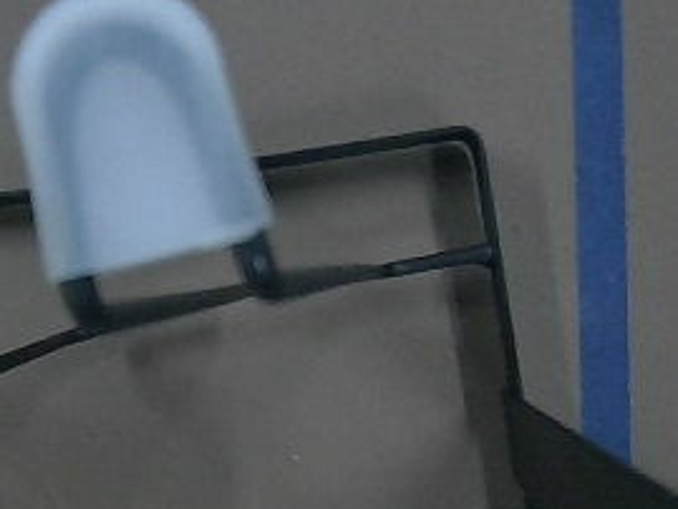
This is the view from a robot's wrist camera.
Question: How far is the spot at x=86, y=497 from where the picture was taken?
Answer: 25.7cm.

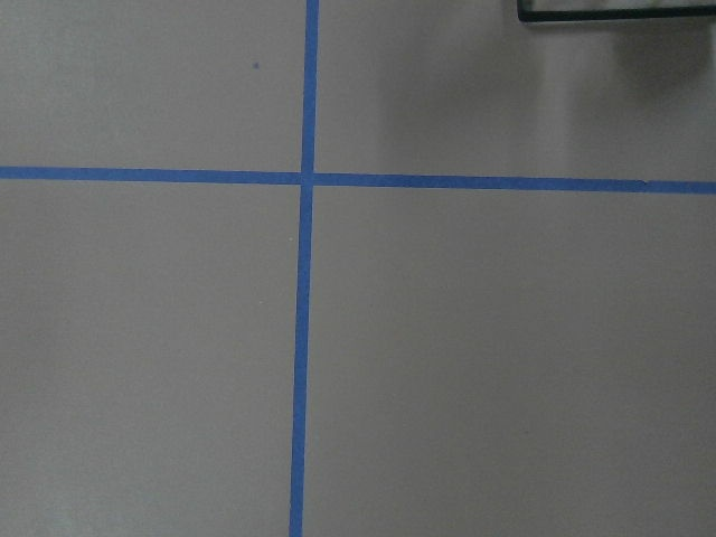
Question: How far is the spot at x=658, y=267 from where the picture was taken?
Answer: 41.1cm.

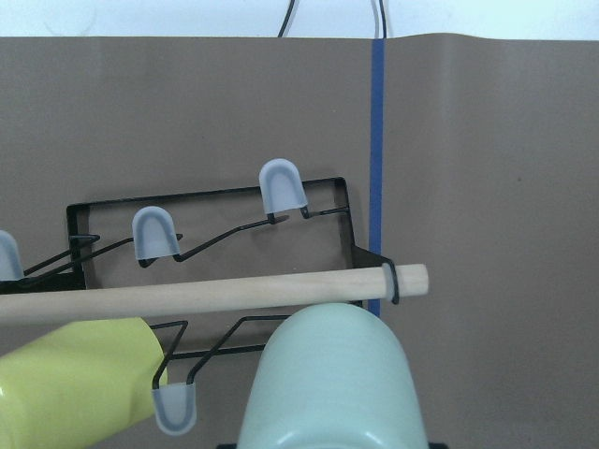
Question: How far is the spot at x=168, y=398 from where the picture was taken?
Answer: 20.9cm.

